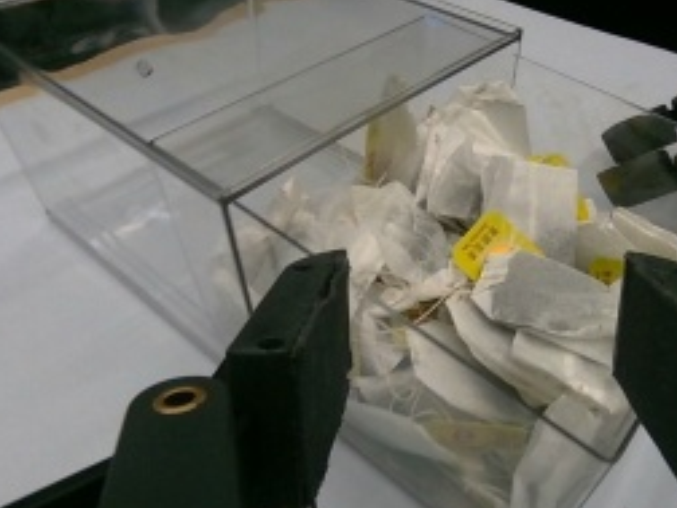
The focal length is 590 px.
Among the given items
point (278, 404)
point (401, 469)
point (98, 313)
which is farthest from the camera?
point (98, 313)

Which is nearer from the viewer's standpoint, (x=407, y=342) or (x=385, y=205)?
(x=407, y=342)

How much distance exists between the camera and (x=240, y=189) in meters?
0.170

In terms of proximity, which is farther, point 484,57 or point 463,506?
point 484,57

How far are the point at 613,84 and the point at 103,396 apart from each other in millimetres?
406

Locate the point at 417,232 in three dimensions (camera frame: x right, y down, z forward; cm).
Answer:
(3.1, -0.8, 22.2)

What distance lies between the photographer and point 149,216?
0.221 m

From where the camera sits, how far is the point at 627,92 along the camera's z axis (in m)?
0.425

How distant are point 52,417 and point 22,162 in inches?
5.28

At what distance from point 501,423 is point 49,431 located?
0.181 metres

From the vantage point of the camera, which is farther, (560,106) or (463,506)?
(560,106)

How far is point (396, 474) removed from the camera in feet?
0.704

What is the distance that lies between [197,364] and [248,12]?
0.721 ft

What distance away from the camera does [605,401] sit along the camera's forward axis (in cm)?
15.9

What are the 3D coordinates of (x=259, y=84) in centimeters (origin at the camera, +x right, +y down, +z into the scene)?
(-5.1, -11.3, 40.2)

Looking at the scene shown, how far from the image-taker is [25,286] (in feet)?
1.011

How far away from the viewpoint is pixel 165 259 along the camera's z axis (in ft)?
0.771

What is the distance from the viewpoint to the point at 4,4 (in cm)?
27.9

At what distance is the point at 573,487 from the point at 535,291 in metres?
0.064

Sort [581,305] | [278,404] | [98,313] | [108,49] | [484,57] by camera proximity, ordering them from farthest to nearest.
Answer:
[108,49], [98,313], [484,57], [581,305], [278,404]

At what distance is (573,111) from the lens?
0.768 feet

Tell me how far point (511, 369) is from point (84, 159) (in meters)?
0.176

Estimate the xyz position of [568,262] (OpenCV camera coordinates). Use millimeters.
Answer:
(90, 3, 217)
